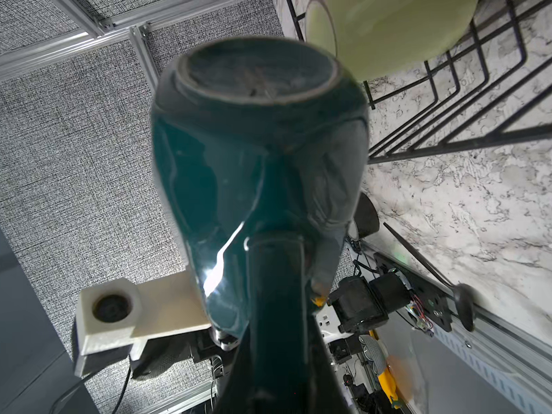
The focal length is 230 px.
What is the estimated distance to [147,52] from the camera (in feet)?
2.23

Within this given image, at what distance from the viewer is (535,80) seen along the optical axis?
0.17m

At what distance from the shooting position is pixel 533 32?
0.15 metres

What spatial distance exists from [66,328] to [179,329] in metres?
0.85

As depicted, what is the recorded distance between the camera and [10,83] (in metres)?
0.66

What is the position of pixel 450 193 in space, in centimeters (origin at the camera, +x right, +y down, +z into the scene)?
(21.4, -1.6, 28.1)

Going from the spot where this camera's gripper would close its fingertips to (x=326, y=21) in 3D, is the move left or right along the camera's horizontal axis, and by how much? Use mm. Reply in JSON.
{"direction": "right", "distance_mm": 34}

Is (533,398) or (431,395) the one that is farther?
(431,395)

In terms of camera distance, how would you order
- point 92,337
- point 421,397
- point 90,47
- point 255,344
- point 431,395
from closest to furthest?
point 255,344 < point 92,337 < point 431,395 < point 421,397 < point 90,47

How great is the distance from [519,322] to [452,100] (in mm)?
237

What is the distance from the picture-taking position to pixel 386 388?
0.81 meters

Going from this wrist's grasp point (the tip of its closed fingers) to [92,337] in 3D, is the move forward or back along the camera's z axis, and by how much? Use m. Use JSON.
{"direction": "forward", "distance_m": 0.045}

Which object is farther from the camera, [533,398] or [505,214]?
[533,398]

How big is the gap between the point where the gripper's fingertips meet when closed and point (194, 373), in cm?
91.4

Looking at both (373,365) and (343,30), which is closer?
(343,30)

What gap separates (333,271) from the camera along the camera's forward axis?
0.329 feet

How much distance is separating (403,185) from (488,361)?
252mm

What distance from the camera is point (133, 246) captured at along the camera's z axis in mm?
746

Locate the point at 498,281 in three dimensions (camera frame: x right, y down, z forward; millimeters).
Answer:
(251, 78, 259)

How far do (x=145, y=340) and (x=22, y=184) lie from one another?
0.84 meters

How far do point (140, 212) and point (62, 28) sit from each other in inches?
19.54

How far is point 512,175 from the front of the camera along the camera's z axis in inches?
8.04

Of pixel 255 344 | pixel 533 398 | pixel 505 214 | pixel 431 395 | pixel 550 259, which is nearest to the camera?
pixel 255 344

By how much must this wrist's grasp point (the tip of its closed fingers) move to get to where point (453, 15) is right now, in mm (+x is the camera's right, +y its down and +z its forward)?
(127, -178, 65)

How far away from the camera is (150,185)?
2.407ft

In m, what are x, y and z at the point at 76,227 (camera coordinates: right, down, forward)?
(-0.610, 0.058, 0.718)

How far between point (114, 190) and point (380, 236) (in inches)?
30.24
